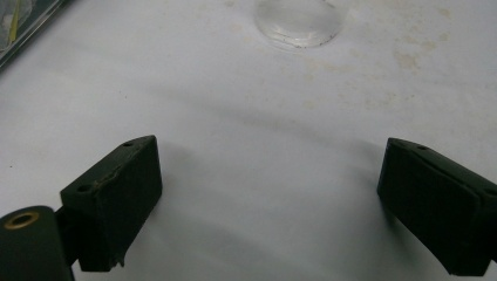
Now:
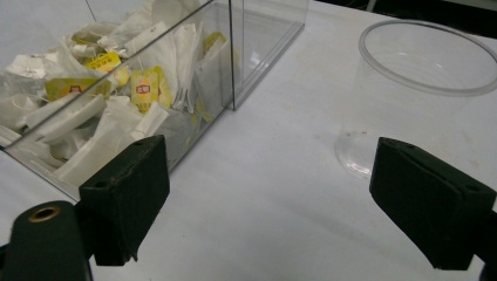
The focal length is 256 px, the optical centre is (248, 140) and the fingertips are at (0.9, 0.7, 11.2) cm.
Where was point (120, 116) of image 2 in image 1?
out of view
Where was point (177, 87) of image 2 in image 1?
out of view
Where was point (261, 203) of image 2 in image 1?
[144, 100]
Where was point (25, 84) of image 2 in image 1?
out of view
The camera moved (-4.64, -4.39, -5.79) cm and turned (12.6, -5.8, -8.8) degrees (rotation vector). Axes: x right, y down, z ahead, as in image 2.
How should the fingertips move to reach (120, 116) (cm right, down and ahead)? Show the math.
Match in image 1: out of view, so can't triangulate
Estimated depth ≈ 16.1 cm
Right of the camera = (x - centre x) * depth / focal length = (120 - 248) * 16.1 / 256 = -8.1 cm
Down from the camera = (y - centre y) * depth / focal length = (116 - 140) * 16.1 / 256 = -1.5 cm
From the fingertips = (right, down, depth) - fingertips = (-8.1, -1.5, 16.1) - (0.9, 0.7, 11.2) = (-9.0, -2.2, 4.9) cm
Would the fingertips close on that exact spot? no
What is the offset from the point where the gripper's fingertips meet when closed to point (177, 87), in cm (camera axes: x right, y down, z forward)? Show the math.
Match in image 1: out of view, so can't triangulate
Estimated depth ≈ 17.9 cm
Right of the camera = (x - centre x) * depth / focal length = (177 - 248) * 17.9 / 256 = -5.0 cm
Down from the camera = (y - centre y) * depth / focal length = (87 - 140) * 17.9 / 256 = -3.7 cm
From the fingertips = (right, down, depth) - fingertips = (-5.0, -3.7, 17.9) - (0.9, 0.7, 11.2) = (-5.9, -4.4, 6.7) cm
Would the fingertips close on that exact spot? no
